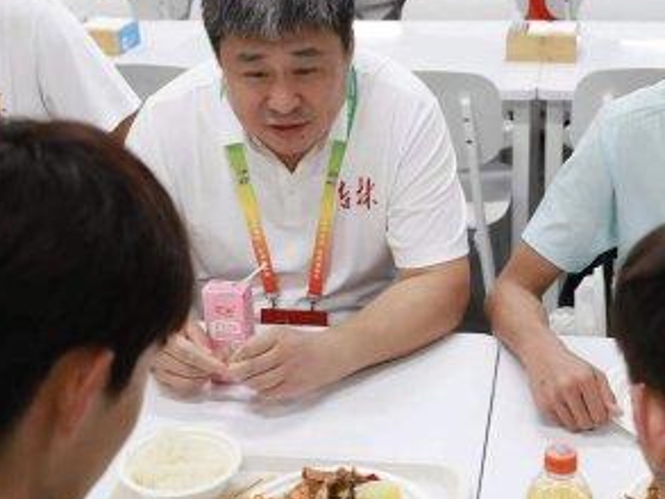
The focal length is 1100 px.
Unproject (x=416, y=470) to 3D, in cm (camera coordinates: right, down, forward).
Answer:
(11, 29, 149)

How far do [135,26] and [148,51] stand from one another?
12cm

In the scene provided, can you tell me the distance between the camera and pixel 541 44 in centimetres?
340

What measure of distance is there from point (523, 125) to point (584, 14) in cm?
86

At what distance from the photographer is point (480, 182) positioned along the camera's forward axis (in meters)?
3.10

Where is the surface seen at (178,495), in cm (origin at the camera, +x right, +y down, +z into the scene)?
(-20, 32, 143)

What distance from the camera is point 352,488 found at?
1426 millimetres

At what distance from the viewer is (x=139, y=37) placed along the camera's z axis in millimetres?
3868

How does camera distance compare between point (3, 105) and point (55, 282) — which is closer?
point (55, 282)

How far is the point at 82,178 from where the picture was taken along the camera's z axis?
794 millimetres

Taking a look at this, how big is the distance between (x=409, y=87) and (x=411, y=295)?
0.42 meters

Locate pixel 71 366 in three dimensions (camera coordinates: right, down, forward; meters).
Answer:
(-0.19, 0.09, 0.80)

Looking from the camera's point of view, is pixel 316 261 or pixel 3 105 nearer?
pixel 316 261

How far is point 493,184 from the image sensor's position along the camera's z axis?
3.36 m

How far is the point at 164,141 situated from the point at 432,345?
63 cm

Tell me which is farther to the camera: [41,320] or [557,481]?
[557,481]

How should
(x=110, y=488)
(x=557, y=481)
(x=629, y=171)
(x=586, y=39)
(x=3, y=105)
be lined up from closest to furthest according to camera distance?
(x=557, y=481) < (x=110, y=488) < (x=629, y=171) < (x=3, y=105) < (x=586, y=39)

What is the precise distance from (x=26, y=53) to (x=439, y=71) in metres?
1.11

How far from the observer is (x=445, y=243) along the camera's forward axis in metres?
1.98

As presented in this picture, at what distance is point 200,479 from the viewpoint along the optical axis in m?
1.48

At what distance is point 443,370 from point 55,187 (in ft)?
3.54

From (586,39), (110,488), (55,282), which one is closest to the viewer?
(55,282)

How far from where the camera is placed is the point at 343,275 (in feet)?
6.82
